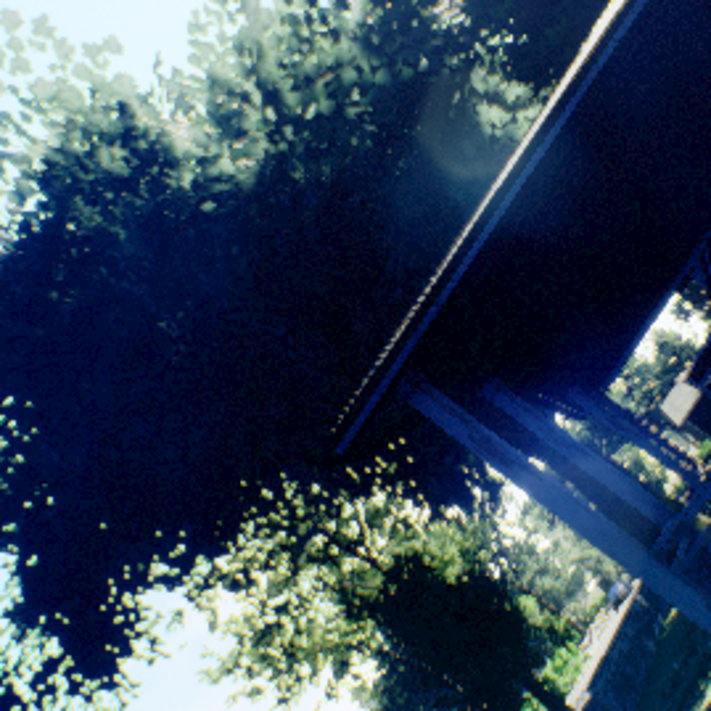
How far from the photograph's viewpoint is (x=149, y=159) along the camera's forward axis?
27.5 metres

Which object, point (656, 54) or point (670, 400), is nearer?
point (656, 54)

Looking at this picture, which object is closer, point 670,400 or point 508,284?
point 508,284

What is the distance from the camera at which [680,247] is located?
1427cm

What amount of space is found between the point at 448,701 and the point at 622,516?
10773 mm

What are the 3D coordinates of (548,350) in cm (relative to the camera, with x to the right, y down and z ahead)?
(251, -8, 1075)

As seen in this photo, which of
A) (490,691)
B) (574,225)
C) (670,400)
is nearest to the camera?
(574,225)

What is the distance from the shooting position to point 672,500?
3062 cm

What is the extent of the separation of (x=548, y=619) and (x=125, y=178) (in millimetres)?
46079

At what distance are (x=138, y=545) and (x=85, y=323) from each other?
39.4 feet

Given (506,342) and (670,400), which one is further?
(670,400)

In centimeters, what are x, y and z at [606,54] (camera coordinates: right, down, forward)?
(185, -224, 592)

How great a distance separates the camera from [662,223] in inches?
462

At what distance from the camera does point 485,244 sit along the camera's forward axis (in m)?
6.29

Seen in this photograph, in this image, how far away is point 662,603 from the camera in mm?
28362

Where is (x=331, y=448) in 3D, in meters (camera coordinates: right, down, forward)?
(-0.15, 0.69, 6.64)

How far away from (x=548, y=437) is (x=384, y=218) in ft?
54.6

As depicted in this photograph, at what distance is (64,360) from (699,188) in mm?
17635

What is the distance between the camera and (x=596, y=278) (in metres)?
10.5

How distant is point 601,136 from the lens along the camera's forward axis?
23.8 ft

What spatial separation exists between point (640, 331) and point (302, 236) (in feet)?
43.4

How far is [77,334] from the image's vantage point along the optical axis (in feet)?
81.0

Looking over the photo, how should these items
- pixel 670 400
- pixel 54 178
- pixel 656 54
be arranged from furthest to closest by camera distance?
1. pixel 670 400
2. pixel 54 178
3. pixel 656 54
